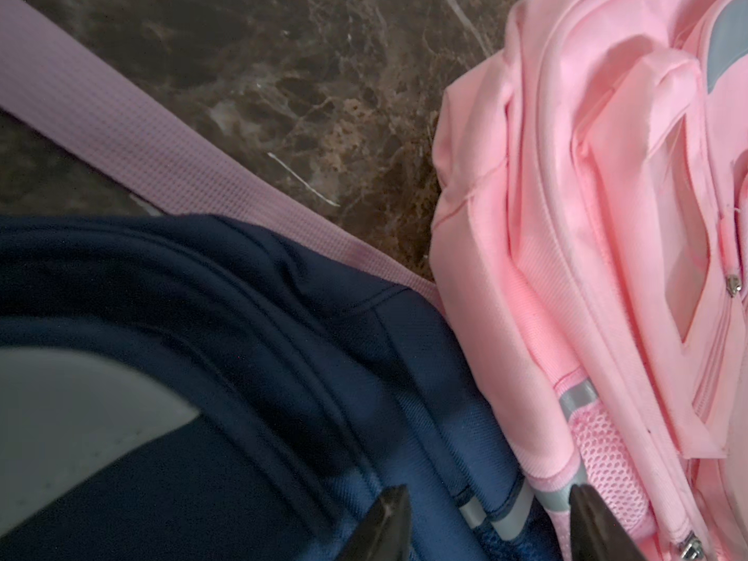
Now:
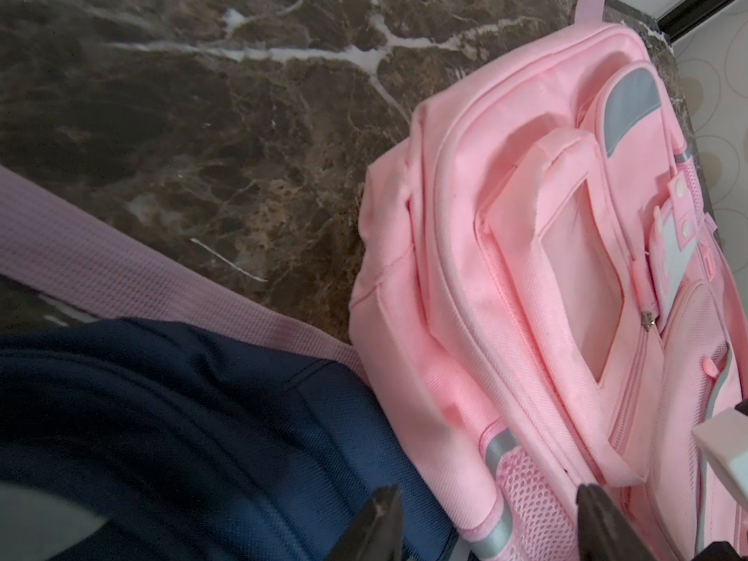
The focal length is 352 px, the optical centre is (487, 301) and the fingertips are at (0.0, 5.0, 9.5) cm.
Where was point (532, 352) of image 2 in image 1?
[620, 299]
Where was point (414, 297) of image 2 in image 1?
[503, 220]
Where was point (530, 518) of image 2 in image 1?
[598, 480]
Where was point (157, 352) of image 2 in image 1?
[245, 252]
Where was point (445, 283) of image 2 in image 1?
[544, 201]
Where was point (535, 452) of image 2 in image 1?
[619, 406]
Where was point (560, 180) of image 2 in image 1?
[666, 104]
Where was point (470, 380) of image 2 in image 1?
[550, 322]
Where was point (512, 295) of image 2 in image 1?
[604, 231]
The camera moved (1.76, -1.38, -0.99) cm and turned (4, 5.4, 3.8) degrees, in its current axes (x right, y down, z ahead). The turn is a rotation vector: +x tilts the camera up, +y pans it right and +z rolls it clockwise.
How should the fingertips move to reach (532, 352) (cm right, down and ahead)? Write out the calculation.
In image 1: (620, 299)
Lens distortion: small
Without the rotation = (620, 299) rotated by (-4, -5.4, -3.8) degrees = (584, 316)
Disparity in x = 584 - 532 = 52 px
Pixels from centre = 584 - 487 = 97 px
Depth = (focal length × move right - pixels from centre × move ahead) / disparity = (352 × 1.76 - 97 × (-0.99)) / 52 = (619.52 - (-96.03)) / 52 = 715.55 / 52 = 13.8 cm
Right of the camera = (x - centre x) × depth / focal length = (532 - 487) × 13.8 / 352 = 1.8 cm
Down from the camera = (y - centre y) × depth / focal length = (352 - 301) × 13.8 / 352 = 2.0 cm
Offset = (right, down, depth) - fingertips = (1.8, 2.0, 13.8) - (0.0, 5.0, 9.5) = (1.8, -3.0, 4.3) cm
Between the fingers? no
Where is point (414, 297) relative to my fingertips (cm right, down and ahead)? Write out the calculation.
In image 1: (503, 220)
Lens distortion: small
Without the rotation = (503, 220) rotated by (-4, -5.4, -3.8) degrees = (465, 246)
Disparity in x = 465 - 414 = 51 px
Pixels from centre = 465 - 487 = -22 px
Depth = (focal length × move right - pixels from centre × move ahead) / disparity = (352 × 1.76 - (-22) × (-0.99)) / 51 = (619.52 - 21.78) / 51 = 597.74 / 51 = 11.7 cm
Right of the camera = (x - centre x) × depth / focal length = (414 - 487) × 11.7 / 352 = -2.4 cm
Down from the camera = (y - centre y) × depth / focal length = (297 - 301) × 11.7 / 352 = -0.1 cm
Offset = (right, down, depth) - fingertips = (-2.4, -0.1, 11.7) - (0.0, 5.0, 9.5) = (-2.4, -5.1, 2.2) cm
Between the fingers? no
